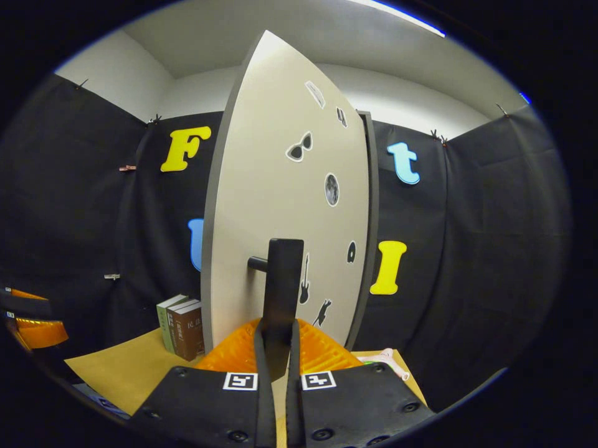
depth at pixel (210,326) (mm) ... 118
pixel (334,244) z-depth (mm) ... 277
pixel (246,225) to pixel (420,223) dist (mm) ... 1039
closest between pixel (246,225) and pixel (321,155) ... pixel (246,225)
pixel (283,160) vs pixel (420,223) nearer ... pixel (283,160)
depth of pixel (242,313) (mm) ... 141
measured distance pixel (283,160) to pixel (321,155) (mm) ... 81
